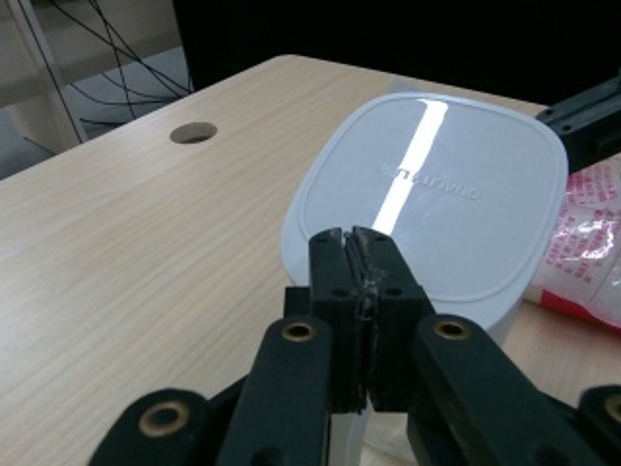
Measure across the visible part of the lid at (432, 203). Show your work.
Physical span ≈ 7.3 cm
Edges: (307, 174), (549, 231)
Span in the image = √((549 − 307)² + (231 − 174)²) = 249 px
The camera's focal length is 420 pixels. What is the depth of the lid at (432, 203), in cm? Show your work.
Depth = focal length × physical span ÷ span in the image = 420 × 7.3 ÷ 249 = 12.3 cm
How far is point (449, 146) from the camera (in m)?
0.132
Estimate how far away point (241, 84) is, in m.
0.541
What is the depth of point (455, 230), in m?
0.111
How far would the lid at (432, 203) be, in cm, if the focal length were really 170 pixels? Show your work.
Depth = focal length × physical span ÷ span in the image = 170 × 7.3 ÷ 249 = 5.0 cm
